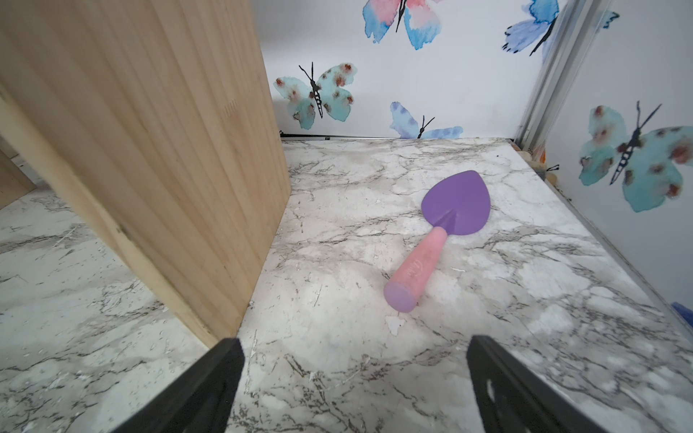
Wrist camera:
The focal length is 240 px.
Question: Give me the depth of the surface at [222, 64]. Round it.
Answer: 17 cm

Question: Give me the depth of the surface at [195, 407]. Round it.
Answer: 7 cm

Question: Give me the depth of the surface at [125, 390]. Round it.
Answer: 17 cm

Question: Give me the depth of the surface at [617, 100]. Round it.
Answer: 30 cm

Question: Give me the depth of the surface at [319, 127]. Round it.
Answer: 48 cm

Question: Give me the depth of the surface at [370, 393]. Round it.
Answer: 16 cm

Question: How far is the surface at [504, 214] from where the picture was taken? Round it.
Answer: 28 cm

